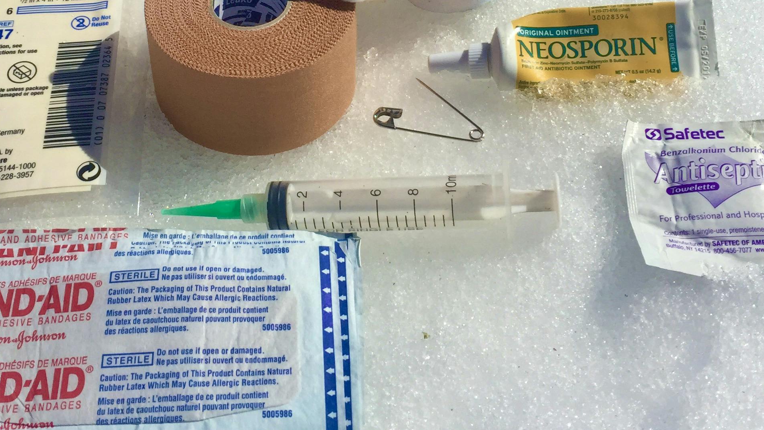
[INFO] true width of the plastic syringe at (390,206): 0.6 in.
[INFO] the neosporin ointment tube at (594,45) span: 3.7 in.
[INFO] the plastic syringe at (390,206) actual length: 4.8 in.
